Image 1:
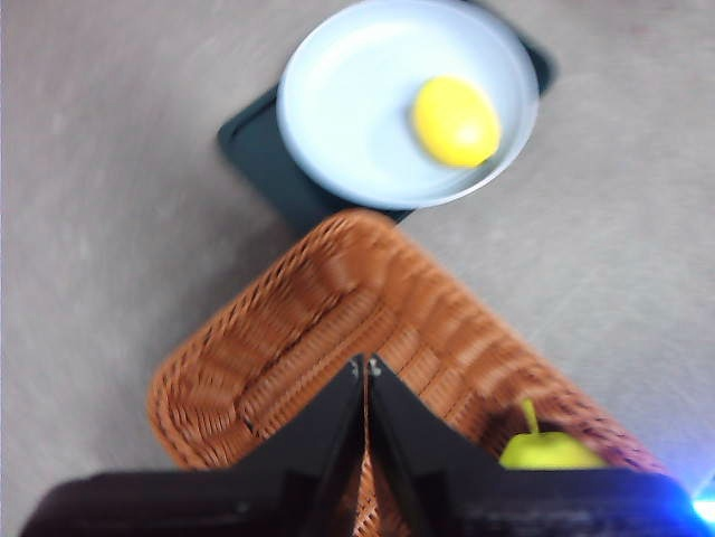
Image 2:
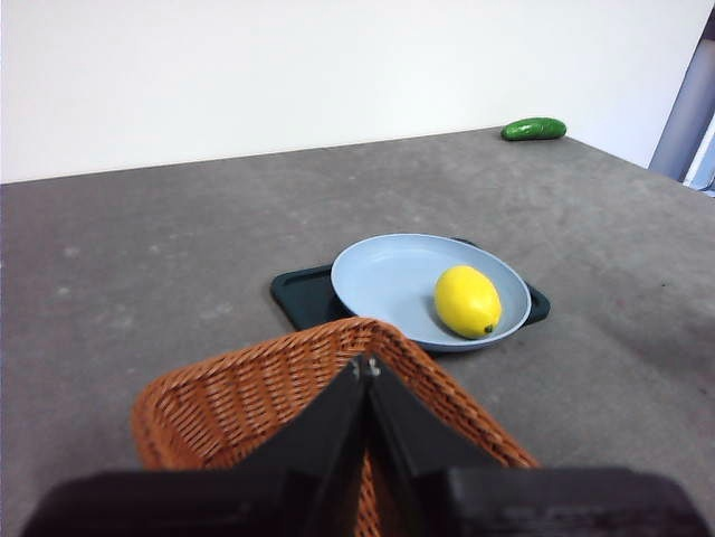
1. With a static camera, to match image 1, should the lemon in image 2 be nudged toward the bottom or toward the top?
Toward the top
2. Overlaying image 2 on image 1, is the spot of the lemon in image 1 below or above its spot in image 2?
Above
